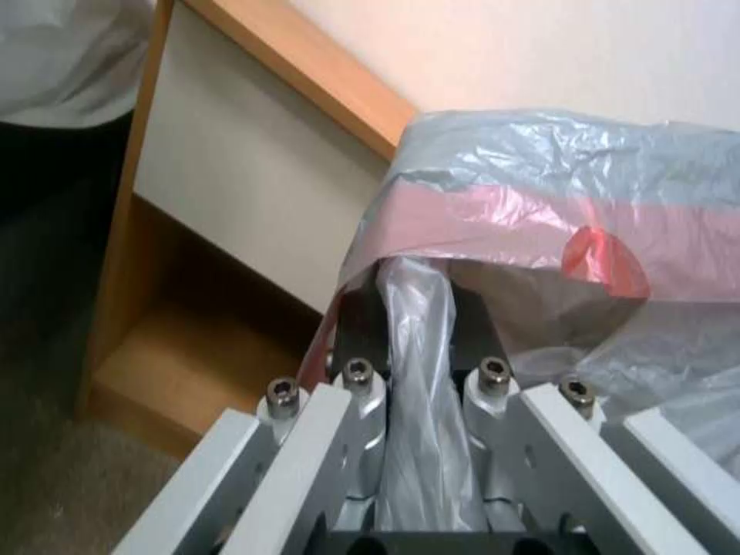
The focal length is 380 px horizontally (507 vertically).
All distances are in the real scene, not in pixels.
| Euclidean distance point x=283, y=88 to point x=220, y=382 | 14.0 inches |
| camera depth of point x=220, y=382 | 21.6 inches |
| more remote of point x=220, y=151 and point x=92, y=265 | Point x=92, y=265 |
| closer one (point x=492, y=431, point x=318, y=470) | Point x=318, y=470 |
| point x=92, y=265–point x=737, y=73 distance | 43.4 inches |
| distance camera to point x=737, y=73 | 24.6 inches |
| point x=283, y=88 depth estimate | 12.8 inches |
